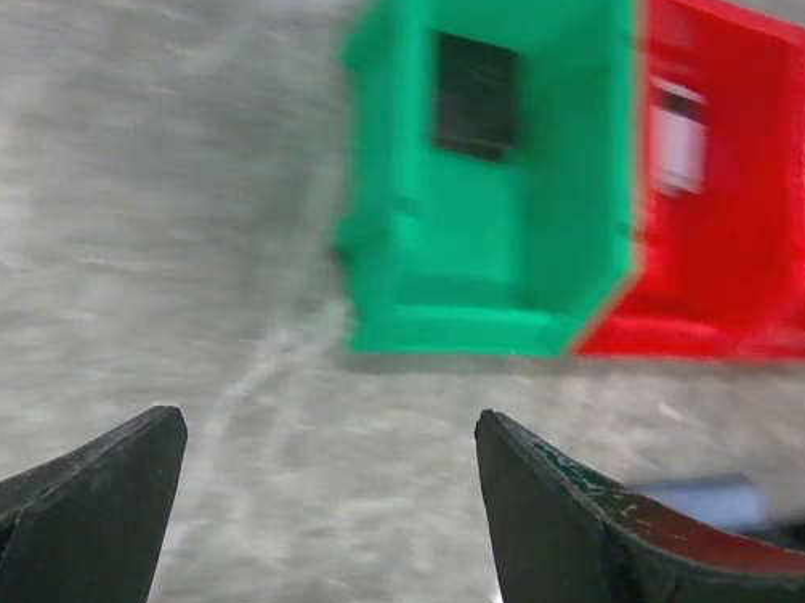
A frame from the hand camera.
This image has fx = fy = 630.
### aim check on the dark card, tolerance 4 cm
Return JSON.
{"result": false}

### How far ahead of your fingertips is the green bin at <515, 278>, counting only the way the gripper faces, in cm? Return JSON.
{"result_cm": 17.3}

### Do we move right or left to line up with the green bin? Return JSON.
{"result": "right"}

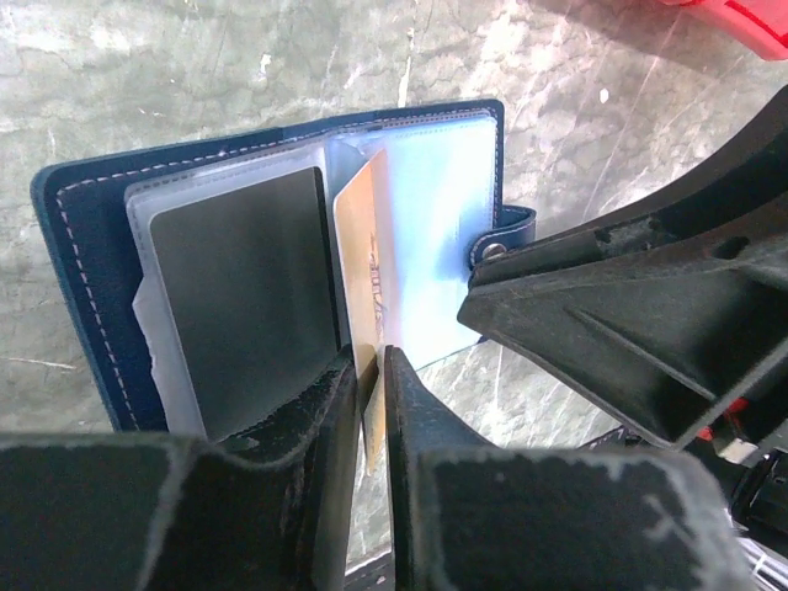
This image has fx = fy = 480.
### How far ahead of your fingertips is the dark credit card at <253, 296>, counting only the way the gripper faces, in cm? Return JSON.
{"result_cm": 0.6}

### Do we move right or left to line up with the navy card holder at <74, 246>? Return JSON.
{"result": "left"}

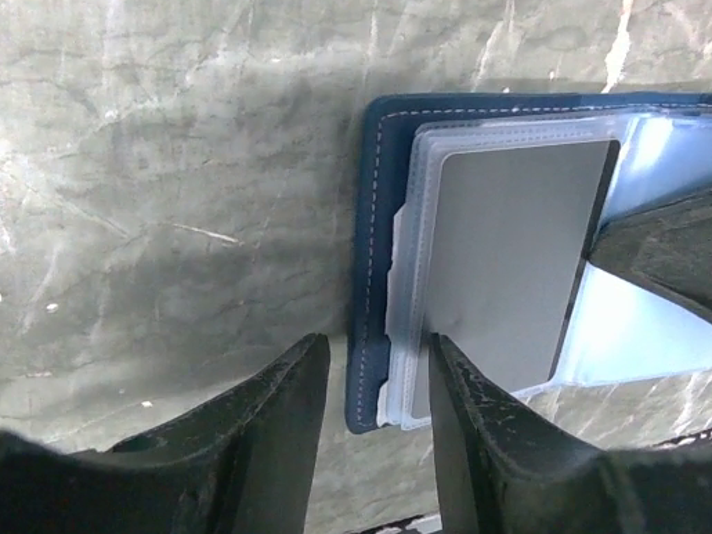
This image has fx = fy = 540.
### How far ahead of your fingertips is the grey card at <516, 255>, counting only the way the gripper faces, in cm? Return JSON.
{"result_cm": 2.1}

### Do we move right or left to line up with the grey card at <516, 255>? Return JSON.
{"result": "right"}

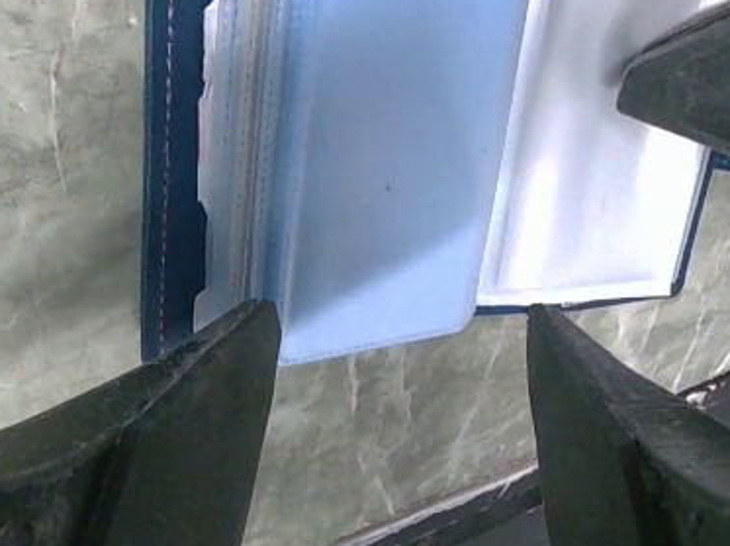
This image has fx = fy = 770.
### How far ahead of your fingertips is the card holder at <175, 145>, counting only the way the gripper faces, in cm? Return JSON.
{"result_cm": 2.9}

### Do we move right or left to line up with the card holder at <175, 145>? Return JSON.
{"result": "left"}

